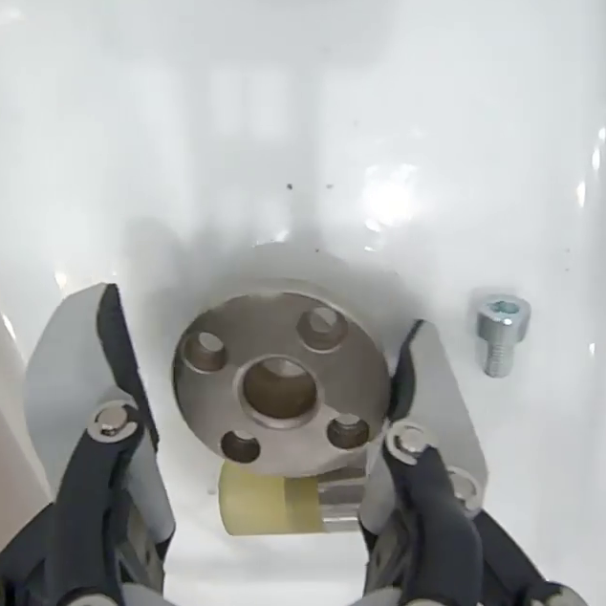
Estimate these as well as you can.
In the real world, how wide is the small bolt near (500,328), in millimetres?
~11 millimetres
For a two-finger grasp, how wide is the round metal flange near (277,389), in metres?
~0.06 metres
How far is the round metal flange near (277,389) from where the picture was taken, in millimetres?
~124 millimetres
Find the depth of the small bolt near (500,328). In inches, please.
~4 inches
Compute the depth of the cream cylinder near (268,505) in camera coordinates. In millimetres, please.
~140 millimetres
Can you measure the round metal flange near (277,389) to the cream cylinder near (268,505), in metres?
~0.04 metres
